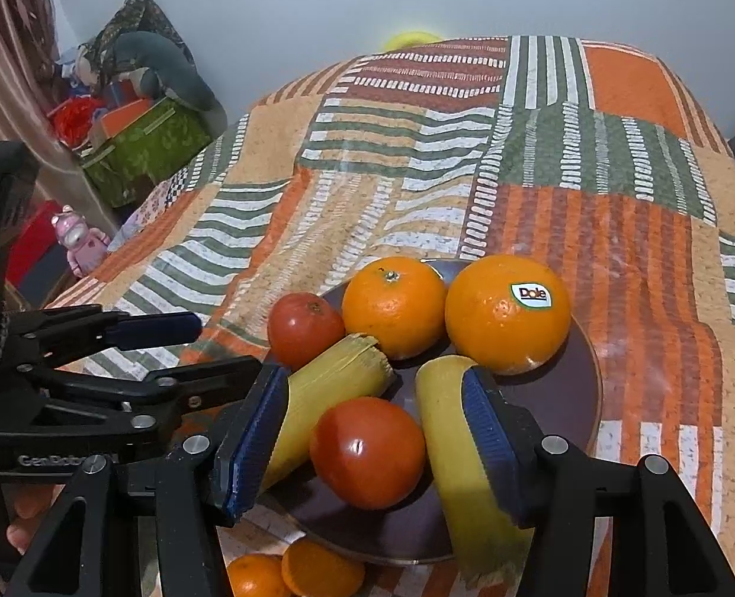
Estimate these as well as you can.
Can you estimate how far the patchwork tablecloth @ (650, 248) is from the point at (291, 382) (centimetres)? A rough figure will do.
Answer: About 26 cm.
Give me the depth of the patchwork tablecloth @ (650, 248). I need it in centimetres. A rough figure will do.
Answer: About 21 cm.
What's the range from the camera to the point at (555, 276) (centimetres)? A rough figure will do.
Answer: About 17 cm.
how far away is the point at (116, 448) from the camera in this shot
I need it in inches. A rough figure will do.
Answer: About 3 in.
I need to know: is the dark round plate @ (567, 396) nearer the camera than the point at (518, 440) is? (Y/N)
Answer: N.
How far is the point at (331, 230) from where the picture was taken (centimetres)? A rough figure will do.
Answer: About 31 cm.
